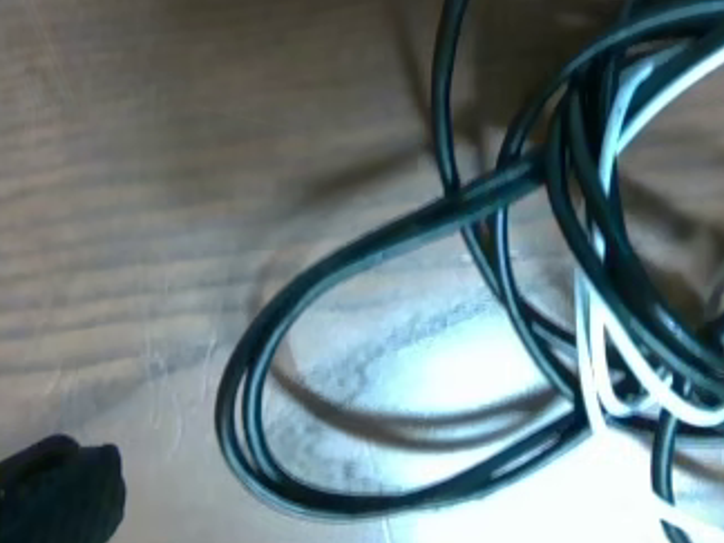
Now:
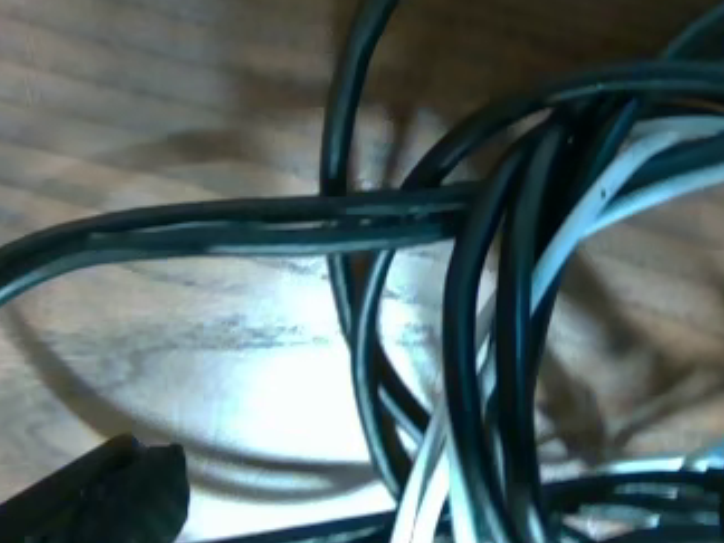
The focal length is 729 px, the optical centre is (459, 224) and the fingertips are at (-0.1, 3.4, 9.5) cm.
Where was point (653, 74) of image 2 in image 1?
[618, 34]
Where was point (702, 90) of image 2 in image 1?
[652, 31]
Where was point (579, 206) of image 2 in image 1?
[607, 133]
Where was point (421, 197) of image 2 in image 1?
[510, 168]
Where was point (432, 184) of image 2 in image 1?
[513, 160]
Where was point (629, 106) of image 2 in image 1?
[611, 61]
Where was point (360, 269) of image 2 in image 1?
[487, 234]
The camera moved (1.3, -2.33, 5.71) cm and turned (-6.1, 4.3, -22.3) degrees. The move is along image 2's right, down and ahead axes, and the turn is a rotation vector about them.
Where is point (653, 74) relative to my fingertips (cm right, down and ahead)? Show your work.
In image 1: (618, 34)
Lens distortion: small
Without the rotation = (618, 34) rotated by (6.1, -4.3, 22.3) degrees = (642, 21)
Parallax in y = 21 − 74 = -53 px
Pixels from centre = 21 − 224 = -203 px
Depth = (focal length × move down − pixels from centre × move ahead) / parallax = (729 × (-2.33) − (-203) × 5.71) / (-53) = (-1698.57 − (-1159.13)) / (-53) = -539.44 / (-53) = 10.2 cm
Right of the camera = (x − centre x) × depth / focal length = (653 − 459) × 10.2 / 729 = 2.7 cm
Down from the camera = (y − centre y) × depth / focal length = (74 − 224) × 10.2 / 729 = -2.1 cm
Offset = (right, down, depth) − fingertips = (2.7, -2.1, 10.2) − (-0.1, 3.4, 9.5) = (2.8, -5.5, 0.7) cm
Would the fingertips close on that exact spot? no
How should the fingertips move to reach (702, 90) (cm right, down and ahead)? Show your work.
In image 1: (652, 31)
Lens distortion: small
Without the rotation = (652, 31) rotated by (6.1, -4.3, 22.3) degrees = (674, 31)
Parallax in y = 31 − 90 = -59 px
Pixels from centre = 31 − 224 = -193 px
Depth = (focal length × move down − pixels from centre × move ahead) / parallax = (729 × (-2.33) − (-193) × 5.71) / (-59) = (-1698.57 − (-1102.03)) / (-59) = -596.54 / (-59) = 10.1 cm
Right of the camera = (x − centre x) × depth / focal length = (702 − 459) × 10.1 / 729 = 3.4 cm
Down from the camera = (y − centre y) × depth / focal length = (90 − 224) × 10.1 / 729 = -1.9 cm
Offset = (right, down, depth) − fingertips = (3.4, -1.9, 10.1) − (-0.1, 3.4, 9.5) = (3.5, -5.3, 0.6) cm
Would the fingertips close on that exact spot? no
